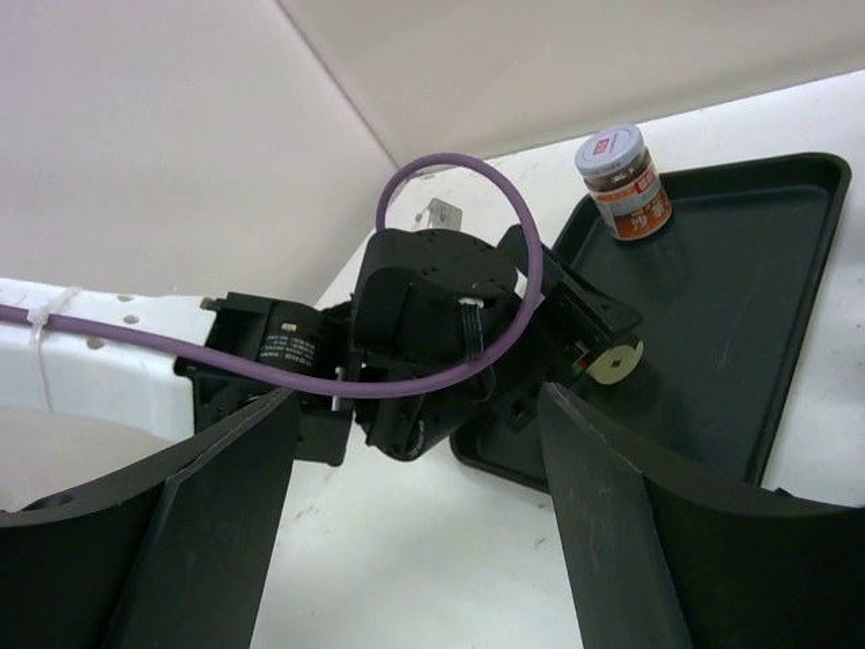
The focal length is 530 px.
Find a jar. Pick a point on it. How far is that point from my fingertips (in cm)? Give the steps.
Where the fingertips would meet: pixel (417, 398), depth ≈ 14.9 cm
Jar: pixel (614, 162), depth ≈ 45.9 cm
Ahead = object depth − fingertip depth = 45.9 − 14.9 = 31.0 cm
Right of the fingertips ≈ 16.1 cm
Down from the fingertips ≈ -16.4 cm
Distance = √(ahead² + right² + down²) = √(31.0² + 16.1² + (-16.4)²) = 38.6 cm
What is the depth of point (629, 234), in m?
0.509
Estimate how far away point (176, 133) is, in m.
0.760
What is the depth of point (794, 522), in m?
0.043
